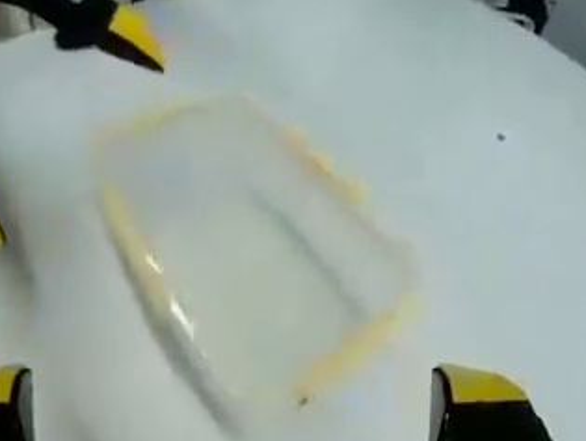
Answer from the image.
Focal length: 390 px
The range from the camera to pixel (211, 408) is 18.9 cm.
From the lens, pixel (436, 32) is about 59.0 cm away.
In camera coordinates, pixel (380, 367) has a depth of 21.9 cm.
